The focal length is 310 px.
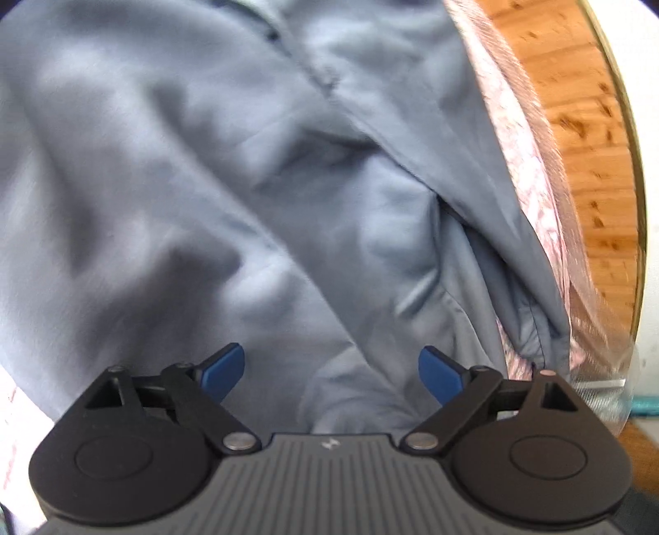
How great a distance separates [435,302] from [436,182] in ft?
0.342

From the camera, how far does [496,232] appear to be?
0.262 meters

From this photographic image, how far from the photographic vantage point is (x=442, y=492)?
44 millimetres

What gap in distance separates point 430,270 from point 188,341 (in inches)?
7.45

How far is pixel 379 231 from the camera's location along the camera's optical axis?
8.53 inches

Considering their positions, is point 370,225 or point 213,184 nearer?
point 213,184

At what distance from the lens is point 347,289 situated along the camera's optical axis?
20.7 centimetres

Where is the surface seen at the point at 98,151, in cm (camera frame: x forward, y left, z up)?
(11.5, 12.0, 6.6)

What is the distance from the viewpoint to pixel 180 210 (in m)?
0.145

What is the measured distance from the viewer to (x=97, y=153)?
0.377 ft

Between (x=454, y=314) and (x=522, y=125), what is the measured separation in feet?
1.244

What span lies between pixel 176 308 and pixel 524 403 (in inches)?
6.23

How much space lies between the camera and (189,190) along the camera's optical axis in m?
0.146

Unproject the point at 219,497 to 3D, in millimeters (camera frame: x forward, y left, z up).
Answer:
(42, 20, -39)

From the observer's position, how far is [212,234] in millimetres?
155

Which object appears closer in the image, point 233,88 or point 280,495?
point 280,495

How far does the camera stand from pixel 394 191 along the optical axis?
0.698ft

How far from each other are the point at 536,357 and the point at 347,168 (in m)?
0.449

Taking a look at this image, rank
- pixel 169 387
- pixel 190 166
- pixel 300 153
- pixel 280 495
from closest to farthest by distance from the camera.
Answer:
pixel 280 495 < pixel 169 387 < pixel 190 166 < pixel 300 153

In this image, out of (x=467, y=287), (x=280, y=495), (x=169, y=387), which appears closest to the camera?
(x=280, y=495)

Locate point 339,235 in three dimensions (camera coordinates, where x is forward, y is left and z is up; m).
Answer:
(0.204, -0.006, 0.029)

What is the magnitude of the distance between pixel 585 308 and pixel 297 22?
2.642 feet
